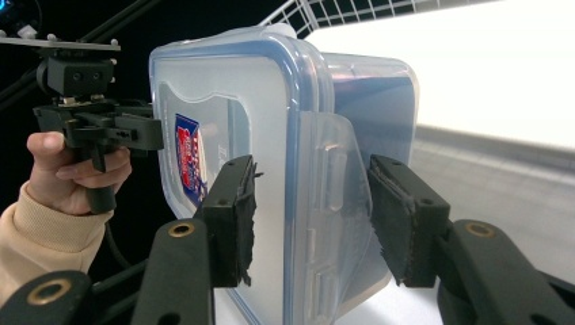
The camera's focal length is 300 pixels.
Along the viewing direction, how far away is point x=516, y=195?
30.7 centimetres
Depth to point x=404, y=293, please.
30.8 centimetres
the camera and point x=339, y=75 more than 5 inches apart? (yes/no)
No
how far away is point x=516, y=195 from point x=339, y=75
31.9 centimetres
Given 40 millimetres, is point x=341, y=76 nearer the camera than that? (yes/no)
No
